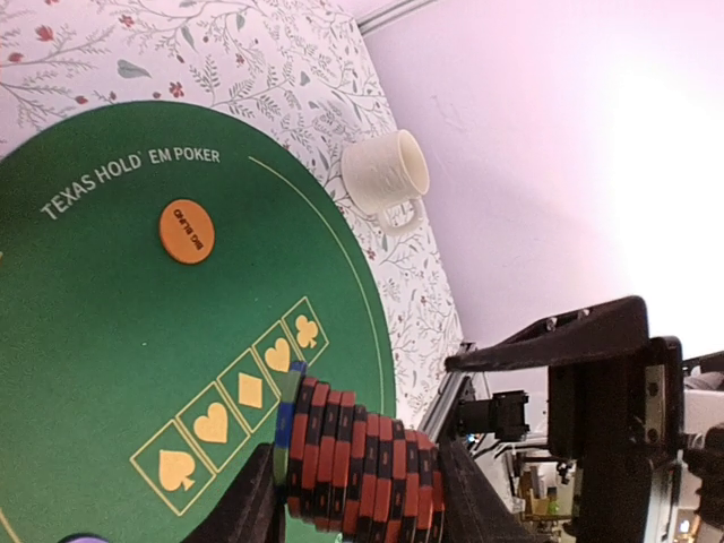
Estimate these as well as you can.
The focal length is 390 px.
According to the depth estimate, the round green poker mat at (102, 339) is 196 mm from the camera.
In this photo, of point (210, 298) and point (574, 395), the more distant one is point (210, 298).
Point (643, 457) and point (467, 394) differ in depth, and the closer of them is point (643, 457).
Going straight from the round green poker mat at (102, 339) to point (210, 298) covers 94 mm.
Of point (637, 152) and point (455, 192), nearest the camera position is point (637, 152).
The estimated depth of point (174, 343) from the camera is 241 mm.
